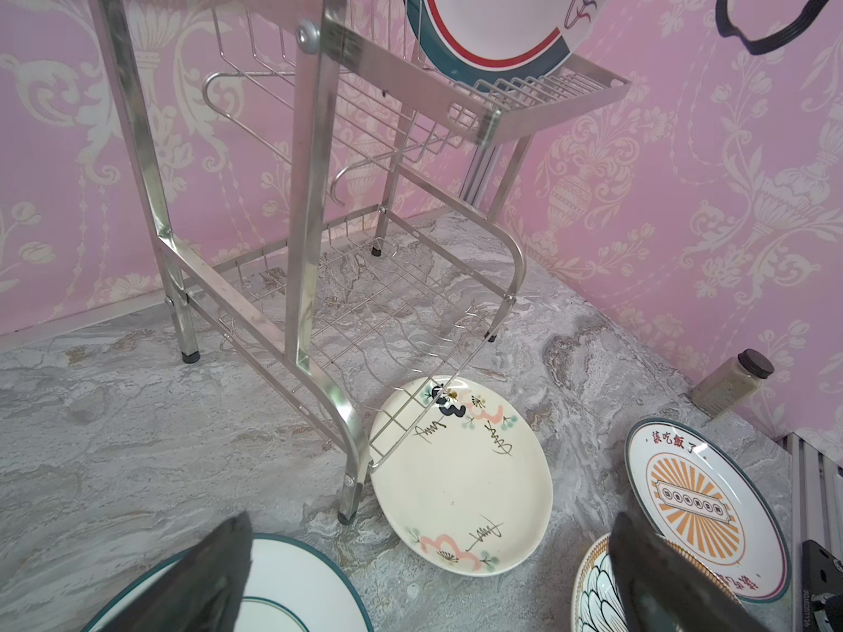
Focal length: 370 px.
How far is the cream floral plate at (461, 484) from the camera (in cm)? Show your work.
Actual size ≈ 19.8 cm
Opposite edges: (459, 378), (464, 574)
Apparent size = sqrt((464 - 459)^2 + (574 - 378)^2) = 196 px
Distance from the camera = focal length * actual size / apparent size = 370 * 19.8 / 196 = 37.4 cm
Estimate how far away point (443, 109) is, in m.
0.127
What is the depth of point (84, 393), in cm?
33.9
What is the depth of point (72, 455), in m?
0.305
